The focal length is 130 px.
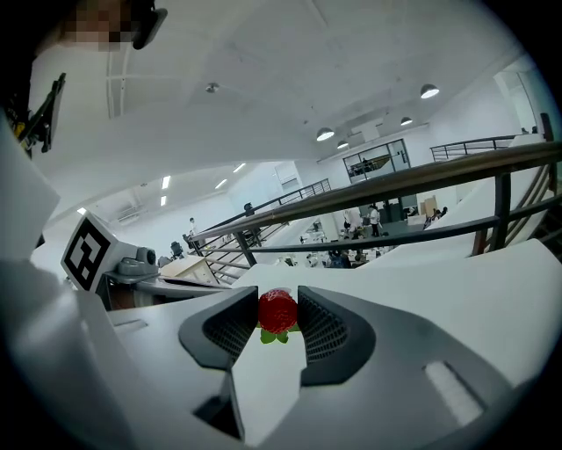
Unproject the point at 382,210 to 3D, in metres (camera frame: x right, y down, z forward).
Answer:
(5.170, -0.668, 5.727)

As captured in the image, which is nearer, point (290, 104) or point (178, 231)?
point (290, 104)

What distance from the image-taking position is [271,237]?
137.21 inches

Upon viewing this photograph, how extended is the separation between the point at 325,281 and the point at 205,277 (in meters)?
1.601

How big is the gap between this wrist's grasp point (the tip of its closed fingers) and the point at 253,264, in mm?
992

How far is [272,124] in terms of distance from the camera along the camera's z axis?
345.1cm

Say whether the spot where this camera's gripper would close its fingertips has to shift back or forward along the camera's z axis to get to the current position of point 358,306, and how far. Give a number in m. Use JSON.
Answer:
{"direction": "back", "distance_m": 0.050}

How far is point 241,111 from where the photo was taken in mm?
2638

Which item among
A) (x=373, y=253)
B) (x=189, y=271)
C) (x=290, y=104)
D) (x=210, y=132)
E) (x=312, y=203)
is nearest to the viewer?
(x=312, y=203)

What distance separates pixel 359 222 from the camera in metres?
6.134

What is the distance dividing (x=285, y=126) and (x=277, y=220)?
14.846 feet

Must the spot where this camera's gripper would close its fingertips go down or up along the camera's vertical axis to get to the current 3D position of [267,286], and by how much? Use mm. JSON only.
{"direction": "down", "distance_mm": 198}

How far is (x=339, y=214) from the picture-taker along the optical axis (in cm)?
675.0

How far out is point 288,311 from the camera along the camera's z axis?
8.8 cm

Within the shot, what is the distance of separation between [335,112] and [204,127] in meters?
4.312

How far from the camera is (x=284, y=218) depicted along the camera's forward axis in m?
0.630

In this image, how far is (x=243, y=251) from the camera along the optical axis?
1.018 m

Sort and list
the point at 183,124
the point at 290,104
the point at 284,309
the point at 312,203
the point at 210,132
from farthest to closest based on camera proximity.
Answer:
the point at 290,104 > the point at 210,132 > the point at 183,124 > the point at 312,203 > the point at 284,309

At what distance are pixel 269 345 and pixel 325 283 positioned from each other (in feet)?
0.812

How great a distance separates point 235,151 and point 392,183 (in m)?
3.132

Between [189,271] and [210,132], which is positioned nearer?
[189,271]

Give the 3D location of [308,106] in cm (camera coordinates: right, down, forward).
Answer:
(86.0, -348.4, 316.7)

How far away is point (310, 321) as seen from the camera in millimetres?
76

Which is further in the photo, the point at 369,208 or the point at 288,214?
the point at 369,208

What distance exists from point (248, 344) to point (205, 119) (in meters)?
3.370

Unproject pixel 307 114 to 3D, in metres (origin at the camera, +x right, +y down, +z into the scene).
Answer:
(0.898, -3.500, 3.525)

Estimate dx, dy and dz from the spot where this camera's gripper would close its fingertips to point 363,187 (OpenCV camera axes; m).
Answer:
(0.283, -0.172, 0.280)
